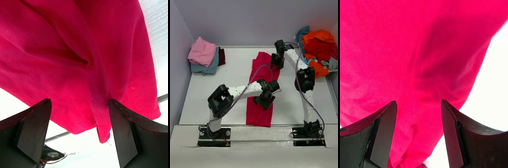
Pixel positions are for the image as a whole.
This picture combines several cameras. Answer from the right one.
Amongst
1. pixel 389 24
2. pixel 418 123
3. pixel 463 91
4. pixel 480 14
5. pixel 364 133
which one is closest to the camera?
pixel 364 133

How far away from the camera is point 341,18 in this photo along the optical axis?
151 mm

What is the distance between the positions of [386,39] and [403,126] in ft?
0.461

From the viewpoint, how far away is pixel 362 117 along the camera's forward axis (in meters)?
0.247

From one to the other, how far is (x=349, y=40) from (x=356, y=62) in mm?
29

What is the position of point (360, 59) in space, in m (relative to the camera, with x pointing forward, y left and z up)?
(0.174, 0.080, 0.031)

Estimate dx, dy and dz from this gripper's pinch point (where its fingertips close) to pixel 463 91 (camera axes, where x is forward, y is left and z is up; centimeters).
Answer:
(2.1, -5.4, 1.1)

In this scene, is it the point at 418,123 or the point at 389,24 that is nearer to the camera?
the point at 389,24

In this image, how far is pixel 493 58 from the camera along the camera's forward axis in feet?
0.471

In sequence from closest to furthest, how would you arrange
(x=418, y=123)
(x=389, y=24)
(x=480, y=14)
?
(x=480, y=14) < (x=389, y=24) < (x=418, y=123)

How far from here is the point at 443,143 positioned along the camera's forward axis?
25.0cm

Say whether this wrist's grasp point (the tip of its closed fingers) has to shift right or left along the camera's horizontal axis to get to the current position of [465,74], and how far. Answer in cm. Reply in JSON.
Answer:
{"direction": "right", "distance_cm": 5.3}

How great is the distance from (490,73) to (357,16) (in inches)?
6.14

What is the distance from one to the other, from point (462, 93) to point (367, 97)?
0.141 m

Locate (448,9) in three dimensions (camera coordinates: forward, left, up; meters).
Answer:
(0.121, -0.021, 0.065)

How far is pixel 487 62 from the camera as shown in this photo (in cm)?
14.8

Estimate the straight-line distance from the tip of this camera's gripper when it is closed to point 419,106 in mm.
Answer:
48

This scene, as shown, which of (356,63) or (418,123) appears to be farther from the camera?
(418,123)

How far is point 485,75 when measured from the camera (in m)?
0.158

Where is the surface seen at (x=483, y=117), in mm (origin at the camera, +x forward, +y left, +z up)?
(198, -86, -48)

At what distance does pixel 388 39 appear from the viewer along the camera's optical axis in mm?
151

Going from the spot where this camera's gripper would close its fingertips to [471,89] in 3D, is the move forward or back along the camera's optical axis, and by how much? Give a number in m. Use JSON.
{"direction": "forward", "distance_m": 0.024}

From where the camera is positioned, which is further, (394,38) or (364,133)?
(394,38)

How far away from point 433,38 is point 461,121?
0.090m

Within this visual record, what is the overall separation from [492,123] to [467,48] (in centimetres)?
12.6

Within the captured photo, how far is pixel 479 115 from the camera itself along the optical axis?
0.198 meters

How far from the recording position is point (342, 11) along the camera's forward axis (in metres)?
0.147
